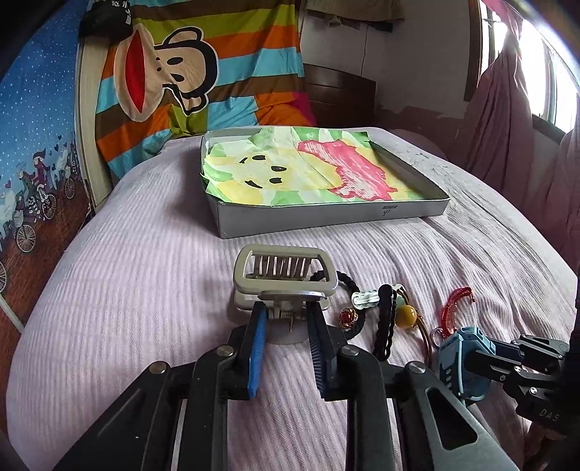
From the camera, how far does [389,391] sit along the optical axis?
0.061 m

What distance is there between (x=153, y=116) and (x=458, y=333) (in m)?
1.317

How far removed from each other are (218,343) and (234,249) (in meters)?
0.086

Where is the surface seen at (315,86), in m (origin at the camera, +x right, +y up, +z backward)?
(0.205, 1.203, -1.272)

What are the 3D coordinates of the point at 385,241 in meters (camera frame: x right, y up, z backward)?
(0.101, 0.012, -0.214)

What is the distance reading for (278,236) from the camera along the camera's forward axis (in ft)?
0.653

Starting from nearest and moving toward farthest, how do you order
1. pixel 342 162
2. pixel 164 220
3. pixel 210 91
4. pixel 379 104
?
1. pixel 164 220
2. pixel 342 162
3. pixel 210 91
4. pixel 379 104

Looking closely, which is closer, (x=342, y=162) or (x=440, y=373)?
(x=440, y=373)

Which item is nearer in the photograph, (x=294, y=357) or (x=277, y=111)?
(x=294, y=357)

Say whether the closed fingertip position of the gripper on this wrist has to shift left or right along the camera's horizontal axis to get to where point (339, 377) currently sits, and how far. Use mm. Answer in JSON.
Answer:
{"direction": "right", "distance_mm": 19}

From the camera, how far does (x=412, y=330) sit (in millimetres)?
151

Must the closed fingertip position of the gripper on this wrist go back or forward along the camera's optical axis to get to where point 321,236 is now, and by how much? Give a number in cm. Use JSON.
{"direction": "forward", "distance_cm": 7.7}

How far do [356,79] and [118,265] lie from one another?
74.75 inches

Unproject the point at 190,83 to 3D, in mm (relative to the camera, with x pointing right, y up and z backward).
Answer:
(-569, 999, -941)

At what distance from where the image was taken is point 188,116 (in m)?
0.973

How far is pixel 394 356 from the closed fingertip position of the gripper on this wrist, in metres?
0.086

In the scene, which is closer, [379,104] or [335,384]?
[335,384]

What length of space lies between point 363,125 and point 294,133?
4.994ft

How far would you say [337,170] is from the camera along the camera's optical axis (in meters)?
0.340

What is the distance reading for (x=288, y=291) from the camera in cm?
11.3

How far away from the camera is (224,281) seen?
148mm

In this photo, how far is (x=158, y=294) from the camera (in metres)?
0.118

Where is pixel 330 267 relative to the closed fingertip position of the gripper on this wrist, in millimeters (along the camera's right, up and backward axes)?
(27, 26, -4)

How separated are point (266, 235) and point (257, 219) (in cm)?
1.9

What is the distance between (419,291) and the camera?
17.7cm

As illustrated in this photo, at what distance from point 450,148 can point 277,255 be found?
1325 mm

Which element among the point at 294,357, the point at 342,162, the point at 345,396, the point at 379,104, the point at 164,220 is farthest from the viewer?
the point at 379,104
